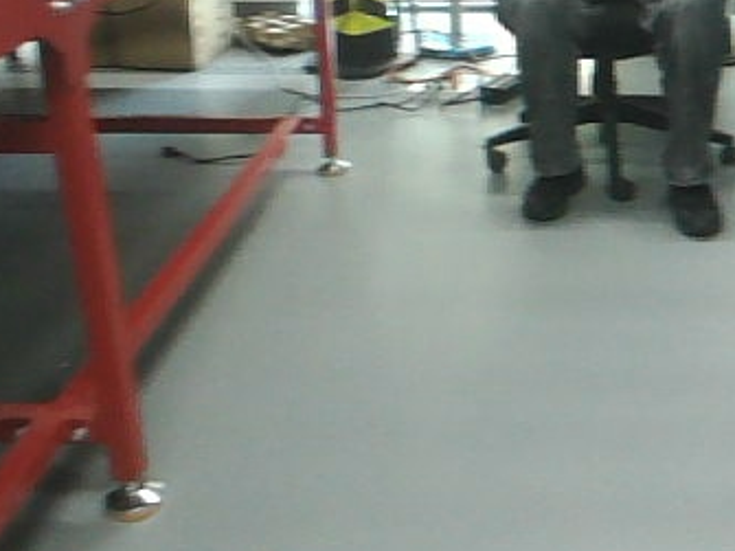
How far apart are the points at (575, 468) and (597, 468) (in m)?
0.037
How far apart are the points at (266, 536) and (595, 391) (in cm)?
59.7
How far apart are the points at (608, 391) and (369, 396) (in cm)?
40.4
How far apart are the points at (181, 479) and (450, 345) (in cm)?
53.7
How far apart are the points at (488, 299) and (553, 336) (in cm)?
19.2
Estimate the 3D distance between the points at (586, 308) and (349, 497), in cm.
73.8
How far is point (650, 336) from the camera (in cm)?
199.1
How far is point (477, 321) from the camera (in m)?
2.026
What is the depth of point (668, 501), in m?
1.538
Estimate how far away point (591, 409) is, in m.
1.764
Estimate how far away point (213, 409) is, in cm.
179.4
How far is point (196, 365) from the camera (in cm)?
191.3
